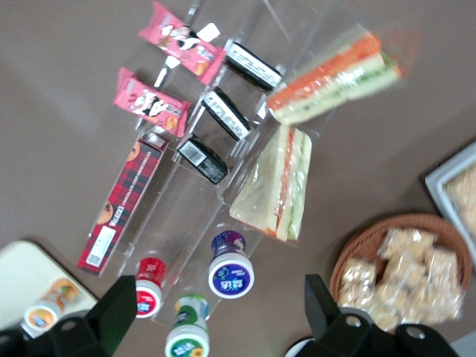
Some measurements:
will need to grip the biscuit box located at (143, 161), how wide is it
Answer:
Maybe 4.1 centimetres.
